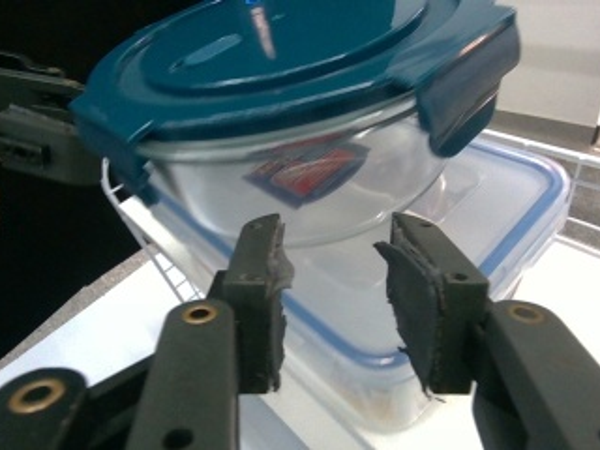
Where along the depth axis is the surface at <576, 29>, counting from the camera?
Estimated at 135.0 centimeters.
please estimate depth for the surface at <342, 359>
I'd estimate 12.8 centimeters.
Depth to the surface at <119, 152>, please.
Estimated at 14.0 centimeters.
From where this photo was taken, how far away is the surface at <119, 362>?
Roughly 47.5 centimeters from the viewpoint.
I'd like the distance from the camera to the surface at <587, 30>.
Roughly 133.7 centimeters from the viewpoint.
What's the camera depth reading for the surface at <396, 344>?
Approximately 11.1 centimeters.
